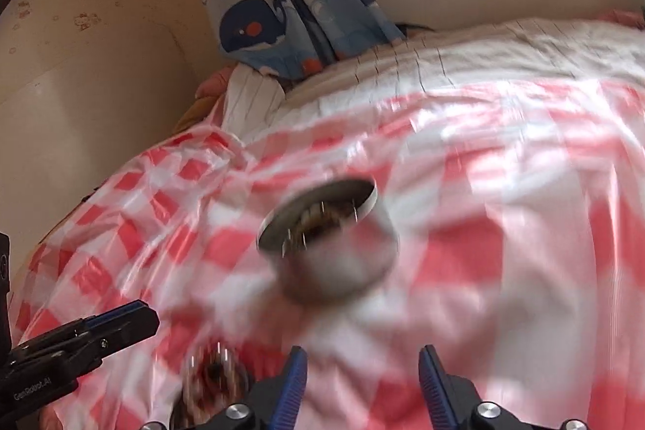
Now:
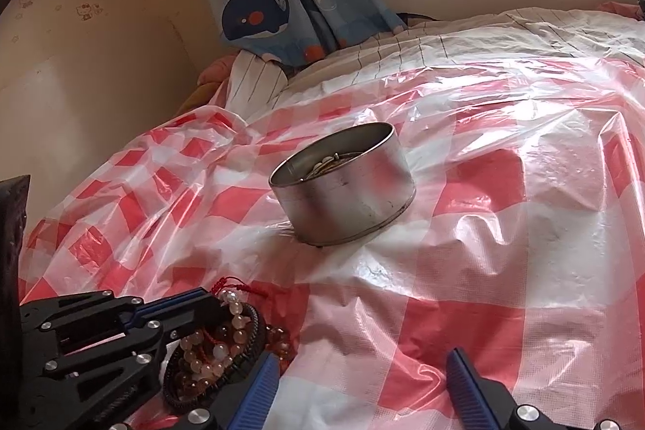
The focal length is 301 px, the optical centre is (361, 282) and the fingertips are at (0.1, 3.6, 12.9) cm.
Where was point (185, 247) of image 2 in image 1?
[182, 292]
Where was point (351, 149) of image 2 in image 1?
[337, 198]
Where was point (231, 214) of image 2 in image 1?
[224, 261]
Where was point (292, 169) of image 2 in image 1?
[280, 221]
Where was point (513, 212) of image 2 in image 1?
[488, 289]
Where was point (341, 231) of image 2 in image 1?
[325, 294]
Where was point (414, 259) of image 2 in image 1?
[389, 337]
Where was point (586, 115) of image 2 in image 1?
[577, 168]
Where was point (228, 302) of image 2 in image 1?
[222, 363]
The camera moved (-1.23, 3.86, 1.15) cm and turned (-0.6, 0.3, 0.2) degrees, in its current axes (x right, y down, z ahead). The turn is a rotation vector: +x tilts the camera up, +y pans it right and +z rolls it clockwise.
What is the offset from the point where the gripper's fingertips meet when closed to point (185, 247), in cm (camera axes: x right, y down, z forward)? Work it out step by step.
Same point in image 1: (182, 292)
Lens distortion: too large to triangulate
Estimated depth ≈ 24.3 cm
Right of the camera ≈ -16.3 cm
Down from the camera ≈ -3.2 cm
Offset = (right, down, depth) - fingertips = (-16.3, -3.2, 24.3) - (0.1, 3.6, 12.9) = (-16.4, -6.8, 11.4) cm
Is that point where the fingertips would close? no
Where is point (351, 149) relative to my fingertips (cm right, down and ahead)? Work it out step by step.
Same point in image 1: (337, 198)
Lens distortion: too large to triangulate
Estimated depth ≈ 23.3 cm
Right of the camera ≈ -0.9 cm
Down from the camera ≈ -11.1 cm
Offset = (right, down, depth) - fingertips = (-0.9, -11.1, 23.3) - (0.1, 3.6, 12.9) = (-1.0, -14.7, 10.4) cm
Is that point where the fingertips would close? no
